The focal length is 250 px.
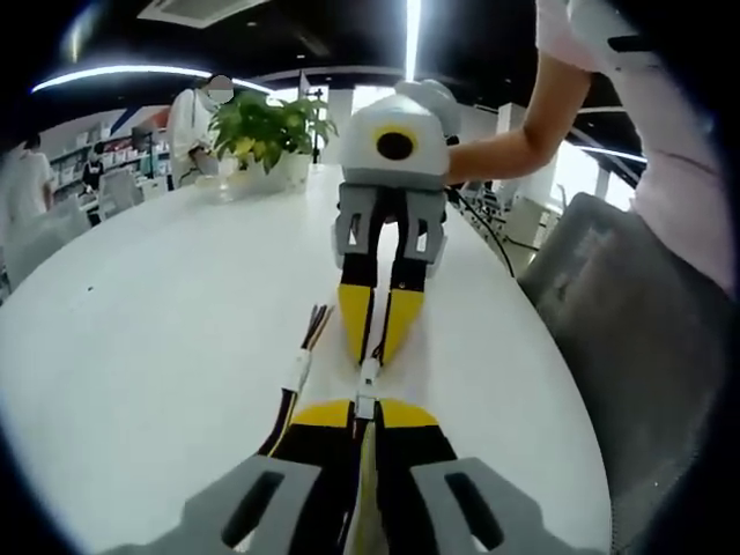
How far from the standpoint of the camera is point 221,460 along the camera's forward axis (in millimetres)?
89

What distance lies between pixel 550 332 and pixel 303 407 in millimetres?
287

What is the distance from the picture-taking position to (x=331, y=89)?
406.5cm

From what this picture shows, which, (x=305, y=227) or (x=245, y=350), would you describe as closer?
(x=245, y=350)

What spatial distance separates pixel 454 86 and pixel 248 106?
5006mm

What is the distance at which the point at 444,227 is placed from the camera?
19.46 inches

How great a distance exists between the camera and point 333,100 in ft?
13.818

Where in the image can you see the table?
[150, 324]

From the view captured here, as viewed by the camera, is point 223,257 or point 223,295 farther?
point 223,257

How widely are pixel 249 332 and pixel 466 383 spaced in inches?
6.83

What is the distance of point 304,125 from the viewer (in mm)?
537

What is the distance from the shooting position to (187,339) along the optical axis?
15.9 centimetres

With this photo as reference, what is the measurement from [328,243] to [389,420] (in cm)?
29.6

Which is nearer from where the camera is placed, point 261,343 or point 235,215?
point 261,343

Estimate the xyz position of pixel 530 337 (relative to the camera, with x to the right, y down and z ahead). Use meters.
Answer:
(0.164, 0.051, 0.207)

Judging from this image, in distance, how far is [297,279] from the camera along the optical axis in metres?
0.258

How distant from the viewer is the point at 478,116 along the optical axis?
4.009 meters

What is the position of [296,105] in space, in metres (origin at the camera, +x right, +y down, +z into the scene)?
(-0.195, -0.483, 0.498)
